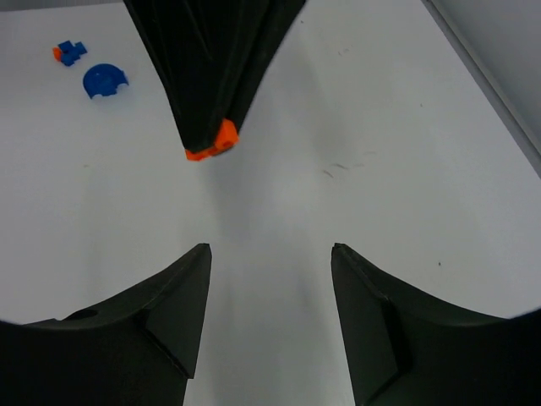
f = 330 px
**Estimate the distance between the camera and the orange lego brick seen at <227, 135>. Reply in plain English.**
Measured from the camera, the orange lego brick seen at <227, 135> is 13.9 cm away.

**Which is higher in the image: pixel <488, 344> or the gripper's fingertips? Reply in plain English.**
The gripper's fingertips are higher in the image.

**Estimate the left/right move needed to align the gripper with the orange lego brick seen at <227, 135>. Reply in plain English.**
To line the gripper up with the orange lego brick seen at <227, 135>, it needs to move 1.7 cm to the left.

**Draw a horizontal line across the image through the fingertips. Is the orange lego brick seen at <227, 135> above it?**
Yes.

